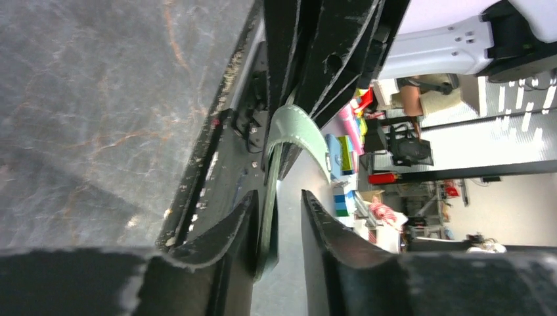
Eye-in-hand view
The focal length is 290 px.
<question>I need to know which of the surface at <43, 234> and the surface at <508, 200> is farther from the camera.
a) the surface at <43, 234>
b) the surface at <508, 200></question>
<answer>b</answer>
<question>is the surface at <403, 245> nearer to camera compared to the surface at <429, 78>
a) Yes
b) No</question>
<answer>a</answer>
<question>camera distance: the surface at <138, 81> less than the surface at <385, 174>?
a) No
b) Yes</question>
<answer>b</answer>
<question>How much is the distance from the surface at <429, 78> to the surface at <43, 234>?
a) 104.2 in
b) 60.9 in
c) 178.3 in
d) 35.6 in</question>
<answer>b</answer>
